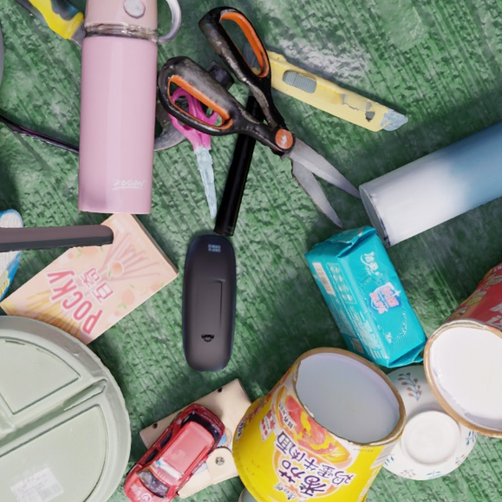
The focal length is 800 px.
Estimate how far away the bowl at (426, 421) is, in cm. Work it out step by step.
Edges: (420, 364), (420, 480)
Physical span across the line of sight ≈ 11.2 cm
Apparent span = 480 − 364 = 116 px
Distance from the camera = focal length × physical span ÷ apparent span = 800 × 11.2 ÷ 116 = 77.2 cm
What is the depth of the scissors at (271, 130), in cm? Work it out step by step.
Edges: (206, 12), (342, 226)
Physical span across the line of sight ≈ 22.8 cm
Apparent span = √((342 − 206)² + (226 − 12)²) = 254 px
Distance from the camera = focal length × physical span ÷ apparent span = 800 × 22.8 ÷ 254 = 71.8 cm
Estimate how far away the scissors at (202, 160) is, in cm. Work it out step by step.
Edges: (180, 87), (212, 217)
Physical span across the line of sight ≈ 12.3 cm
Apparent span = √((212 − 180)² + (217 − 87)²) = 134 px
Distance from the camera = focal length × physical span ÷ apparent span = 800 × 12.3 ÷ 134 = 73.4 cm
